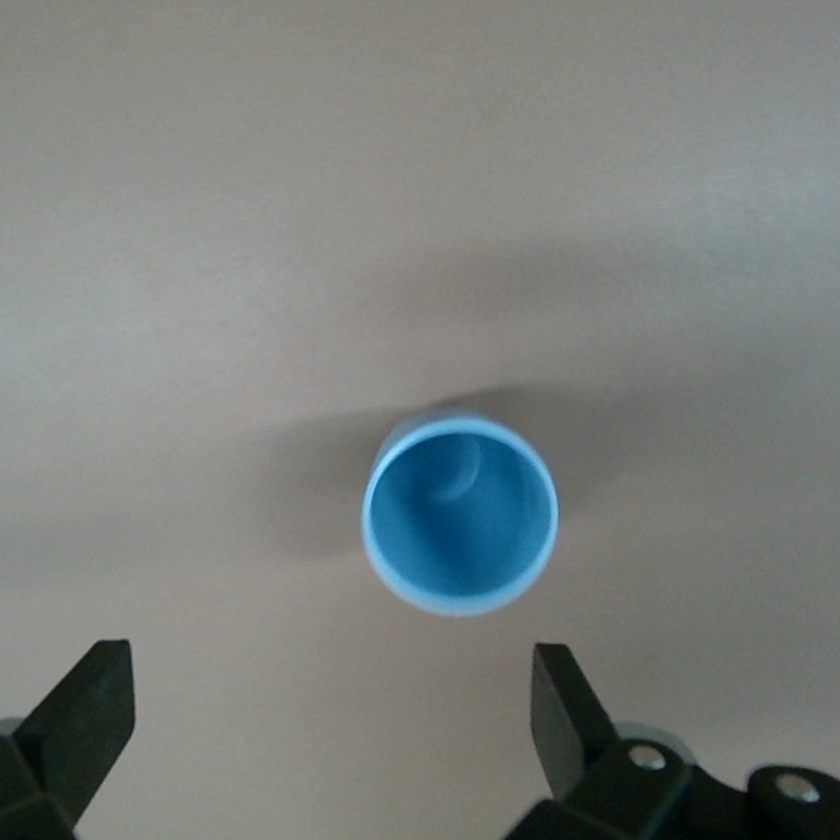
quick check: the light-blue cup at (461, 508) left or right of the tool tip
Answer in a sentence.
It's right for the light-blue cup at (461, 508).
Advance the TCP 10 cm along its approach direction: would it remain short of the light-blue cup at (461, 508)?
Yes
